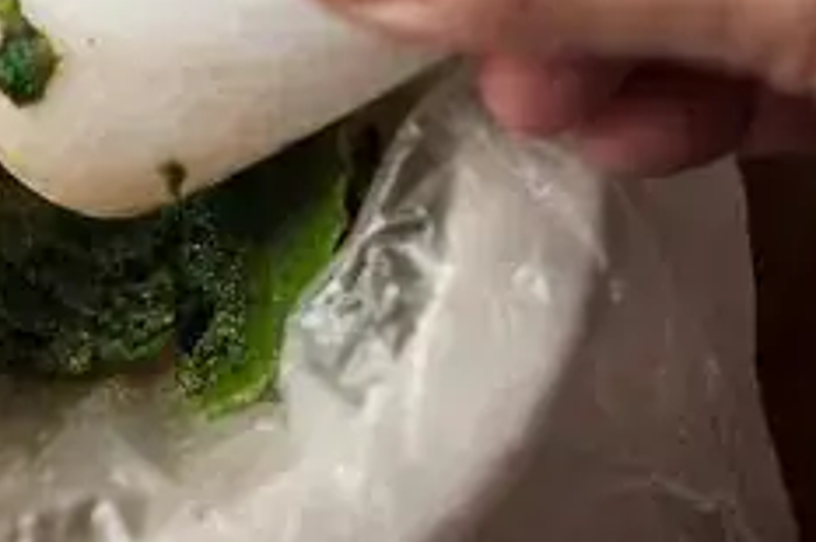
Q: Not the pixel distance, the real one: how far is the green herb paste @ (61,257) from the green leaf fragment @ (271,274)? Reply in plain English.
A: I'd say 30mm.
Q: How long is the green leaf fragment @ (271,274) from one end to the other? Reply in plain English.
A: It measures roughly 32mm.
